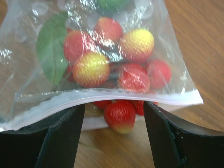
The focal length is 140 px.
Input: How far left or right should I steer the arm to line up with the strawberry at (120, 117), in cm? Return JSON. Use signs: + is right.
Output: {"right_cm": 0.8}
